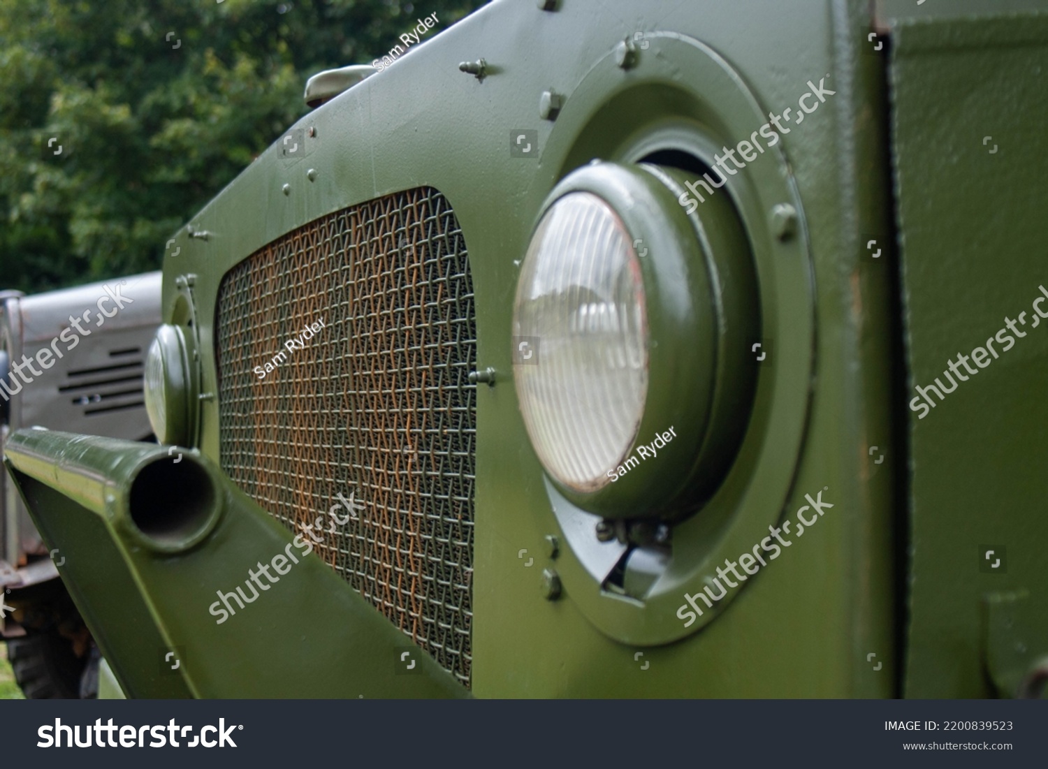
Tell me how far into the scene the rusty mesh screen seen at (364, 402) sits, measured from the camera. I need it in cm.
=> 129.6cm
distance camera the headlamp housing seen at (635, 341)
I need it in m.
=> 0.894m
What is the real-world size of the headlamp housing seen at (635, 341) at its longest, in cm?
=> 19.4cm
